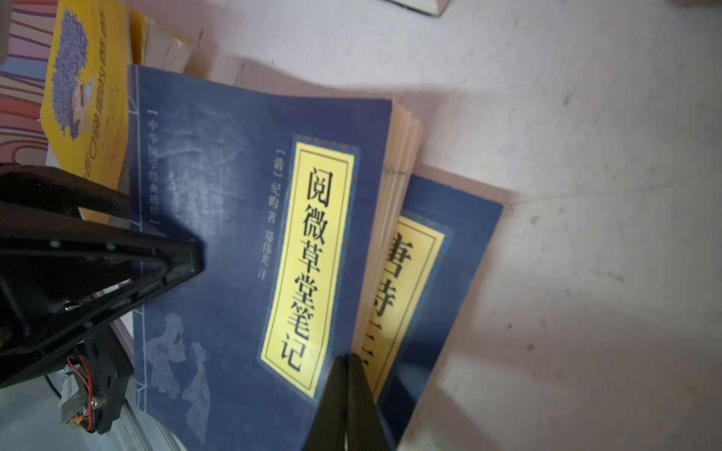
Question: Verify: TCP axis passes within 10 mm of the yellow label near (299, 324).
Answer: nope

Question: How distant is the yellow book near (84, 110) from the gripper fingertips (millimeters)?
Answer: around 267 mm

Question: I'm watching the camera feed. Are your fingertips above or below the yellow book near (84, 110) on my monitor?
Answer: below

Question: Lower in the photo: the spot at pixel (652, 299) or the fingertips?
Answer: the fingertips

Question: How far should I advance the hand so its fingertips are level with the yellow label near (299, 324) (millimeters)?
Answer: around 14 mm

